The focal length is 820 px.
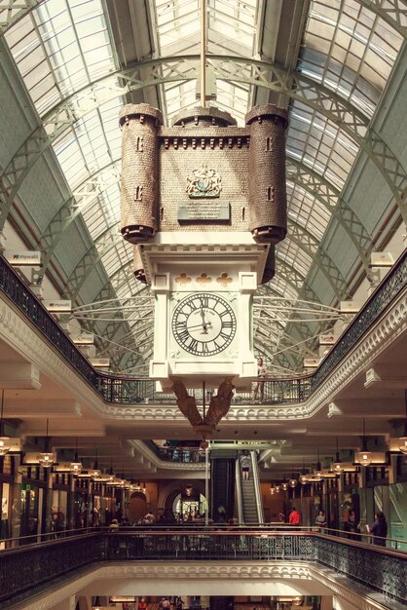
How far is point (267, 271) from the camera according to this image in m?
9.15

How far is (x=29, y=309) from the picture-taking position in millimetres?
16625

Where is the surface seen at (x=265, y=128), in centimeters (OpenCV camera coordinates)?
(61, -175, 811)

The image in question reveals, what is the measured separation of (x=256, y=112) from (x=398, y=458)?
19806 millimetres

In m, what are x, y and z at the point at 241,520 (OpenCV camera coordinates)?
(1.87, 10.50, 39.94)

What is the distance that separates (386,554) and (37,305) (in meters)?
8.63

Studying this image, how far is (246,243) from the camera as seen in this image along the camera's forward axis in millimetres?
7887

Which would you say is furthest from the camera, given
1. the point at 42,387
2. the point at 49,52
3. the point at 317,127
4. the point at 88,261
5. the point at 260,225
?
the point at 88,261

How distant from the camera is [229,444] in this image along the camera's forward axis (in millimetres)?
36375

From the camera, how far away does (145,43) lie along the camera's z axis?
26312 mm

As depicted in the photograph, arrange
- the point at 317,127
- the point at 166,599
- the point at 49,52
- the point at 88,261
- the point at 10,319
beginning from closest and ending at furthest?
the point at 10,319, the point at 49,52, the point at 317,127, the point at 88,261, the point at 166,599

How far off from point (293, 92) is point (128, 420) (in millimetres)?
12437

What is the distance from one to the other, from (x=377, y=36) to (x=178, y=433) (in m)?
16.4

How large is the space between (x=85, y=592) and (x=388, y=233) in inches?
602

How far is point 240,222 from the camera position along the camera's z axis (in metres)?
7.97

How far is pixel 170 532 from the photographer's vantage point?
2759 centimetres

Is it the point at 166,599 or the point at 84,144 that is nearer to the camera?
the point at 84,144

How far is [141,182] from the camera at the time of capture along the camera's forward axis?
7.89m

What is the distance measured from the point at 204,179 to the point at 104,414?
2098 cm

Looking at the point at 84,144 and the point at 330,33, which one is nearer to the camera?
the point at 330,33

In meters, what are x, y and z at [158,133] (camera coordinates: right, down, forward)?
(-0.45, -1.71, 8.17)

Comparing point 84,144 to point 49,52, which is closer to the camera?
point 49,52

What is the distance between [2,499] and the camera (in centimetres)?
2588
